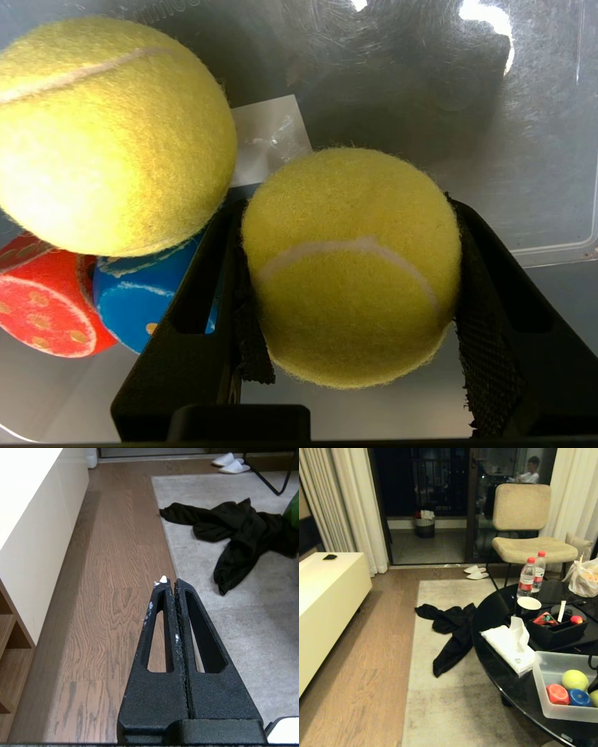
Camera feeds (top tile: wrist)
**Question:** Which of the two, the blue die at pixel [150, 298] or the tennis ball at pixel [351, 267], is further from the camera?
**Answer:** The blue die.

**Question:** Tell me which of the red die at pixel [35, 308] and pixel [287, 316] sits nearer to the lens.
**Answer:** Pixel [287, 316].

**Question:** I want to know how far pixel [495, 428] is from the camera.
**Answer:** Around 8.1 cm.

**Question:** Can you tell how far pixel [133, 301] is from the camera?
**Answer:** Around 13.0 cm.

**Question:** am i right that pixel [31, 305] is further from camera than pixel [314, 354]
**Answer:** Yes.

**Question:** Is pixel [177, 29] or pixel [105, 76] the nearer one?
**Answer:** Pixel [105, 76].

